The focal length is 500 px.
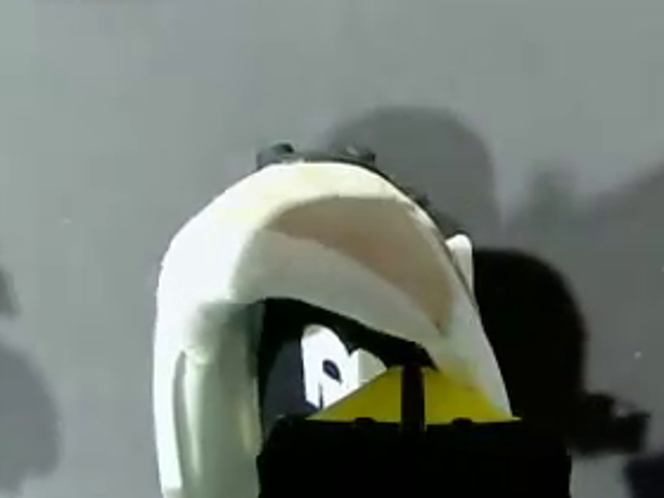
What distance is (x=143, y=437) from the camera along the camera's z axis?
0.677ft

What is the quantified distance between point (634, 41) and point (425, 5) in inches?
3.54

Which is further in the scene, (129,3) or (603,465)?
(129,3)

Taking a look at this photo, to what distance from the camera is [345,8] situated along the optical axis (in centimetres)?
19.1

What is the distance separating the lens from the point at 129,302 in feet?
0.68

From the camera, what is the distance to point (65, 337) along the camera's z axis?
0.22 m

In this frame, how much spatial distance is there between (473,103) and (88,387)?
212 mm

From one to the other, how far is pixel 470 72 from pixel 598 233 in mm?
80

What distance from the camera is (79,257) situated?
8.43 inches

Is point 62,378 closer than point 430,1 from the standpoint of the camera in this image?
No

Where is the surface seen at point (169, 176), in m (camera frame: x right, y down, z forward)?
(-0.070, -0.029, 0.205)

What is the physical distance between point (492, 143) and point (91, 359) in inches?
7.84

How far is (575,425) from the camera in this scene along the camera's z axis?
0.562 ft

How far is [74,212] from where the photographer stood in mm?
215

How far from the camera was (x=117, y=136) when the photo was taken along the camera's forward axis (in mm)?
211

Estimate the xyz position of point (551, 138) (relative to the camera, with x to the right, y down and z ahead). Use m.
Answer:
(0.083, -0.041, 0.174)

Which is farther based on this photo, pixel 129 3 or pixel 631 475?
pixel 129 3
